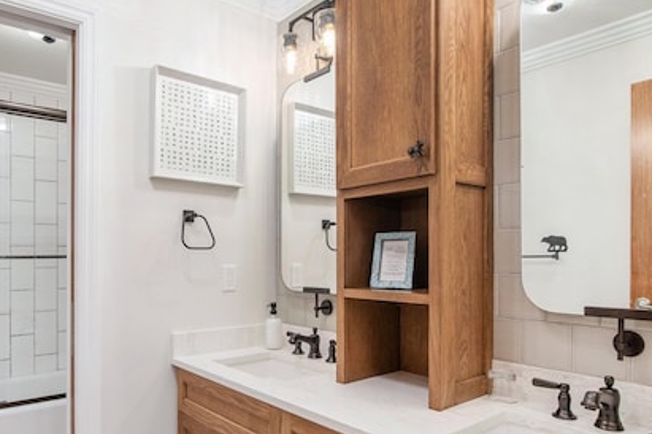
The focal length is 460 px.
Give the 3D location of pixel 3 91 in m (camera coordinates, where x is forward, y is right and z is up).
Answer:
(3.11, -2.31, 0.91)

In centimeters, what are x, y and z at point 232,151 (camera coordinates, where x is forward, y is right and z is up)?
(220, -45, 31)

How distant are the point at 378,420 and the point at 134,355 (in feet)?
3.68

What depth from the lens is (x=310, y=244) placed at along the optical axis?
218 cm

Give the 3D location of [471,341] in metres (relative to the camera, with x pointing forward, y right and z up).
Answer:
(1.47, 0.43, -0.38)

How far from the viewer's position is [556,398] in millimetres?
1416

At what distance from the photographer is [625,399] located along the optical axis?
1.30 metres

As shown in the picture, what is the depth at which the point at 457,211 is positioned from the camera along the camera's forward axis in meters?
1.44

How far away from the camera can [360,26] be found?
5.39ft

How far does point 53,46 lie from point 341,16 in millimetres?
2040

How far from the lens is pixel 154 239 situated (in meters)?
1.94

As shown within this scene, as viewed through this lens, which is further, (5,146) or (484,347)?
(5,146)

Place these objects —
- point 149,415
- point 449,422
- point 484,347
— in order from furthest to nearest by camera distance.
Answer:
point 149,415, point 484,347, point 449,422

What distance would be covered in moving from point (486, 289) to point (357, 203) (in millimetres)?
515

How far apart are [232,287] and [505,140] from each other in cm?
131

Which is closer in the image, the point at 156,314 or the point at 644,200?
the point at 644,200

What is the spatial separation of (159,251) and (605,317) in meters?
1.59

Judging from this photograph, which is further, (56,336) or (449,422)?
(56,336)

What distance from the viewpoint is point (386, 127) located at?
154 cm

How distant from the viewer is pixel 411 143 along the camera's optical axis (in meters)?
1.46

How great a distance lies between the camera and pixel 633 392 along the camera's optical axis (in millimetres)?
1292

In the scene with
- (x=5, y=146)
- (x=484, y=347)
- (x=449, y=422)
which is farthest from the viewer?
(x=5, y=146)

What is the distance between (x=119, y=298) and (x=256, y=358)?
2.22 ft
